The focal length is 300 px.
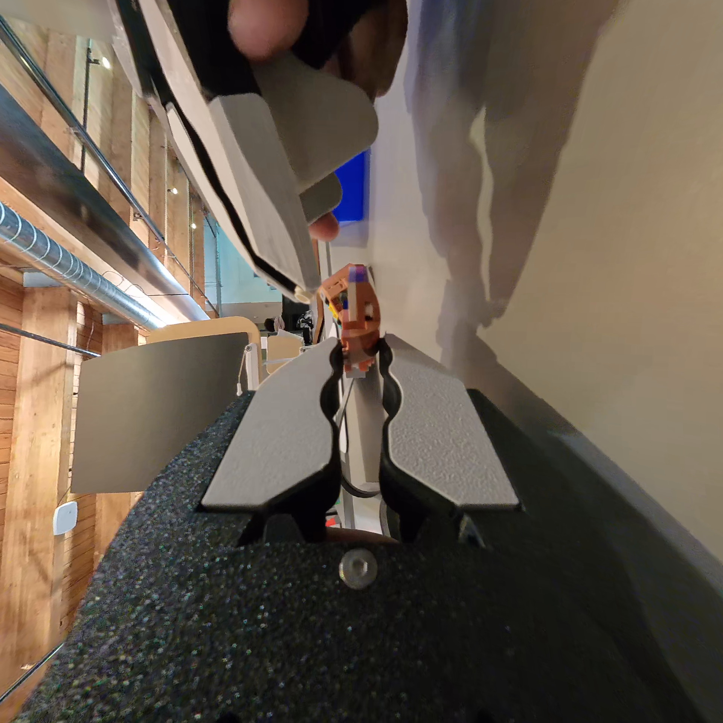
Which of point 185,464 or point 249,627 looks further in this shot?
point 185,464

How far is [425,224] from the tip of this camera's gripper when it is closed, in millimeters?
79

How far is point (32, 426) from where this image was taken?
2810 mm

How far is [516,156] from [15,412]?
168.04 inches

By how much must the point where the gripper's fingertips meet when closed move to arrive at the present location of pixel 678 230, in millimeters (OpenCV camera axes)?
(63, -17, -84)

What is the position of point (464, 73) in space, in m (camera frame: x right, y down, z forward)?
(0.042, -0.118, 0.124)

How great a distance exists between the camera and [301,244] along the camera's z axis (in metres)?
0.099

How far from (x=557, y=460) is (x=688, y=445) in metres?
0.034

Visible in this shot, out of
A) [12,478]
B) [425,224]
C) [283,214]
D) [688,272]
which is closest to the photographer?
[688,272]

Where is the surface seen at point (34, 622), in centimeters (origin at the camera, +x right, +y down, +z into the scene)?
(-276.0, 220.6, 256.3)

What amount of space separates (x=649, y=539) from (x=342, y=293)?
244 mm

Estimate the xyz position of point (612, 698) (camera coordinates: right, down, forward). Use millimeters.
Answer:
(31, 42, 38)

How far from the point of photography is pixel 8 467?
2717 millimetres

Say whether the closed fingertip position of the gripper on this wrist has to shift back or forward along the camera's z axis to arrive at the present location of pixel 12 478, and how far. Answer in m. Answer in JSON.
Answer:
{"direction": "forward", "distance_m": 2.568}

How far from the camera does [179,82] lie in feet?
0.292

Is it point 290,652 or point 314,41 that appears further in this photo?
point 314,41

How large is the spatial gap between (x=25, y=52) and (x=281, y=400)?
4.715 meters

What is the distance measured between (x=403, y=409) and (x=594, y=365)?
50 millimetres

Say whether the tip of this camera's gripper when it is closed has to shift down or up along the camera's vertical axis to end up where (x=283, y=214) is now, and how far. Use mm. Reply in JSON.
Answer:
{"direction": "up", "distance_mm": 36}

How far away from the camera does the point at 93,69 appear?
438.7 cm

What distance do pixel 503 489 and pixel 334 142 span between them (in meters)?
0.116

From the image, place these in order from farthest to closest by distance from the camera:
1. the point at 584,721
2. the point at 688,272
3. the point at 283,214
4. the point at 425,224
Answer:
the point at 425,224 → the point at 283,214 → the point at 688,272 → the point at 584,721

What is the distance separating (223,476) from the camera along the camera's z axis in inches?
2.71

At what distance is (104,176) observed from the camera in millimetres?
4377

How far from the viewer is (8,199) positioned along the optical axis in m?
2.278

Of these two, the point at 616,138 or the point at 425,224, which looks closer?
the point at 616,138

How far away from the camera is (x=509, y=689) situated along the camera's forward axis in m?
0.038
